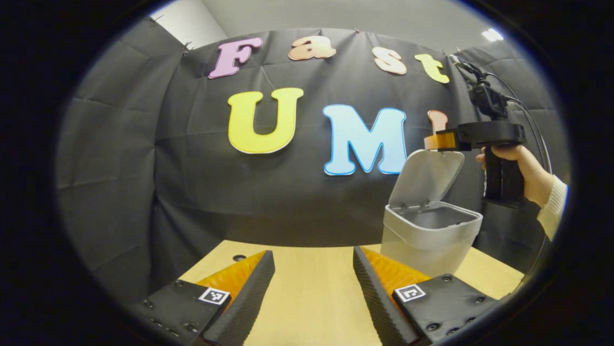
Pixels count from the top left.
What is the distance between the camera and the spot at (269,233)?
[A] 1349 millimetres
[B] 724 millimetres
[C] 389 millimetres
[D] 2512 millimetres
B

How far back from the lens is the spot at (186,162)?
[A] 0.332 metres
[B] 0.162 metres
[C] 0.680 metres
C

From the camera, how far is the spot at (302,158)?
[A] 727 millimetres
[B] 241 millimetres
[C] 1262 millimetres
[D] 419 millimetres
A

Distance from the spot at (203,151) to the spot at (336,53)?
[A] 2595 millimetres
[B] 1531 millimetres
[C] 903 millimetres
C

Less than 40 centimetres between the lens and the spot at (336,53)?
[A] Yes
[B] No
B

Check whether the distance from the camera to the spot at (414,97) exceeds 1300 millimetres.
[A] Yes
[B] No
B

